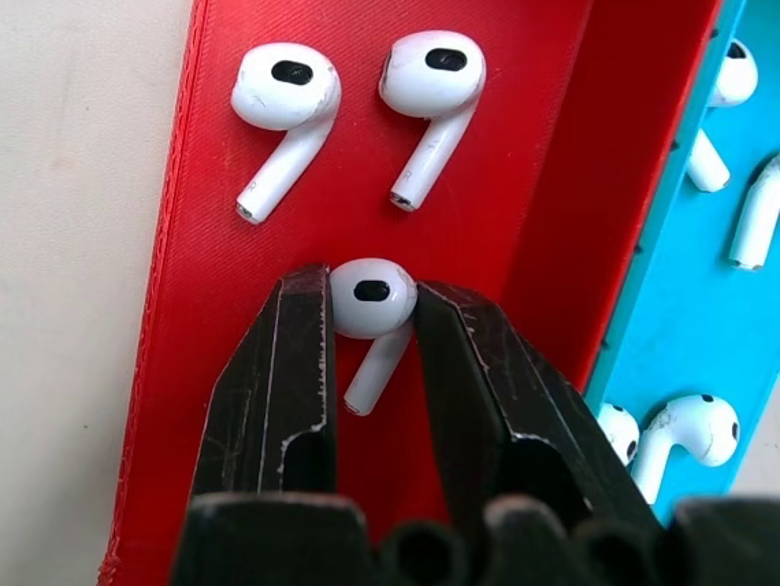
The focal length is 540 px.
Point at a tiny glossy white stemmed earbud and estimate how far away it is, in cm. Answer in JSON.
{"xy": [617, 422], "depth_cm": 11.4}
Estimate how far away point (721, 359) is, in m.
0.12
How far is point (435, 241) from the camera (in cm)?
10.7
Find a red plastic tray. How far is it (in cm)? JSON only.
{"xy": [590, 21], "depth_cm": 9.9}
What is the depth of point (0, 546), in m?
0.11
